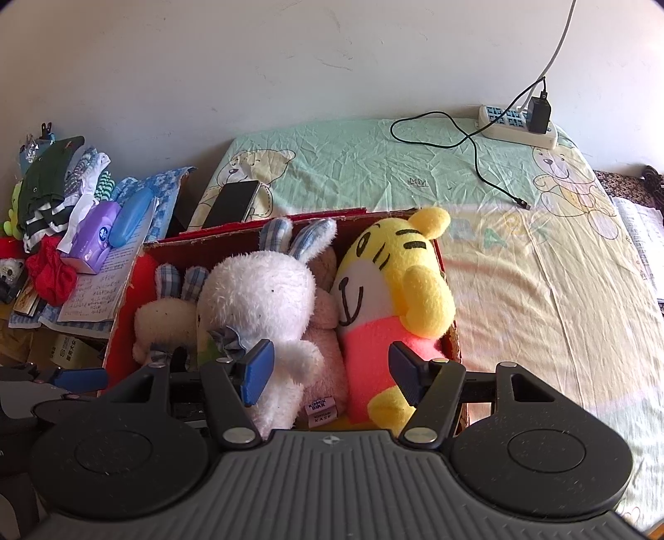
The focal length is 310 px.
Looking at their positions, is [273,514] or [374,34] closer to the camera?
[273,514]

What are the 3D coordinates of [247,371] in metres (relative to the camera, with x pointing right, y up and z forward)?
(-0.029, -0.034, 0.098)

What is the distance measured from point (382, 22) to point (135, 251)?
24.55 inches

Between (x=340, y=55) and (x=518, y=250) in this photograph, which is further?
(x=340, y=55)

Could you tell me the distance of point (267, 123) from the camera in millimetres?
625

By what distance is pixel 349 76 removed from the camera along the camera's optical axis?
1.726ft

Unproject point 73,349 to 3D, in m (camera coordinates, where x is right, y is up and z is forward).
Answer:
(-1.146, -0.352, 0.970)

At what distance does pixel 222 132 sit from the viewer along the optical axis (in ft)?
2.100

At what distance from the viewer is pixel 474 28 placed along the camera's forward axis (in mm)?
401

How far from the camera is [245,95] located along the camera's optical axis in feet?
1.853

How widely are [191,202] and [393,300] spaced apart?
2.584 feet

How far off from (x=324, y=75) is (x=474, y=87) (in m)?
0.310

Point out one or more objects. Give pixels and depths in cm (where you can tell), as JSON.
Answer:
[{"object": "tiger", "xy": [394, 299], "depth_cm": 19.9}, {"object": "red cardboard box", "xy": [179, 245], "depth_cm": 29.1}, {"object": "black phone", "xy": [233, 204], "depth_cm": 48.4}, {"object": "pink plush", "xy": [326, 353]}, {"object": "green bear-print sheet", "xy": [374, 166], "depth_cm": 50.5}, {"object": "black cable", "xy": [475, 157]}]

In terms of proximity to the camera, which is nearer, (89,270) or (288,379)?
(288,379)

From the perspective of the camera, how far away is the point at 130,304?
259mm

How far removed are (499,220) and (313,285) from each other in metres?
0.332

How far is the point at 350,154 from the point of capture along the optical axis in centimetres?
53.4

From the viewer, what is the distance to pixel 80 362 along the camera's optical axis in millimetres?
994
